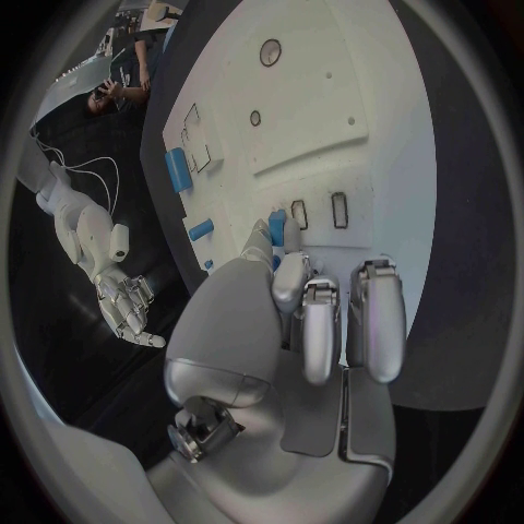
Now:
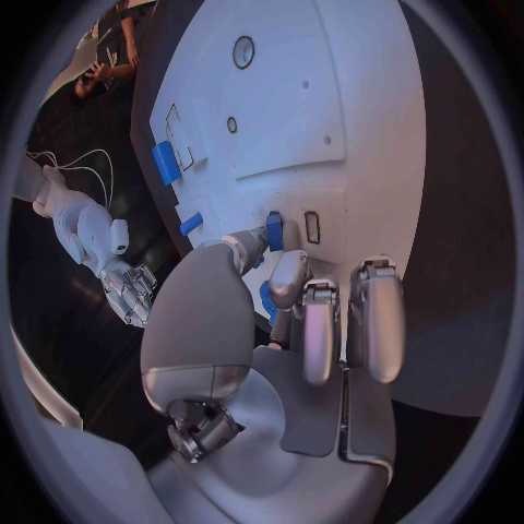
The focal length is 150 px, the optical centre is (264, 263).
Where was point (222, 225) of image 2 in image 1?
[233, 232]
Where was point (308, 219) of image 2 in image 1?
[335, 202]
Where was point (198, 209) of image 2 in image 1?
[208, 215]
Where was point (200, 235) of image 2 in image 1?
[208, 244]
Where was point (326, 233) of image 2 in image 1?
[355, 213]
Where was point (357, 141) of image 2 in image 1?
[376, 121]
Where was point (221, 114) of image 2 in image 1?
[243, 110]
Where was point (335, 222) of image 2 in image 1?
[363, 200]
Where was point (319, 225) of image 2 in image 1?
[347, 206]
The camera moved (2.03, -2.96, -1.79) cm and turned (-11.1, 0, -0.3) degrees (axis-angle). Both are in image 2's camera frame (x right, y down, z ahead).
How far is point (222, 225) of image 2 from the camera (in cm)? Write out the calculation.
Same point in image 1: (233, 232)
Lens distortion: too large to triangulate
Estimated depth: about 21.3 cm
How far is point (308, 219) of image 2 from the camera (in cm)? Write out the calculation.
Same point in image 1: (335, 202)
Lens distortion: too large to triangulate
Estimated depth: about 11.5 cm
